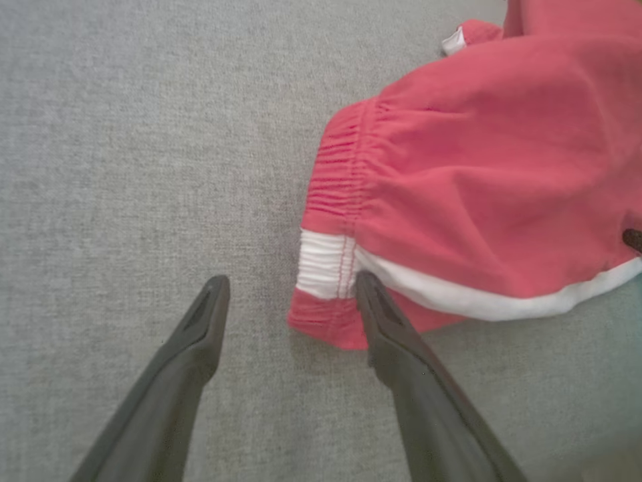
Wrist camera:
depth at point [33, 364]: 0.088 m
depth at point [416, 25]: 0.249 m
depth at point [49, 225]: 0.102 m
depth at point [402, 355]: 0.076 m
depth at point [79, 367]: 0.093 m
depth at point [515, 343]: 0.169 m
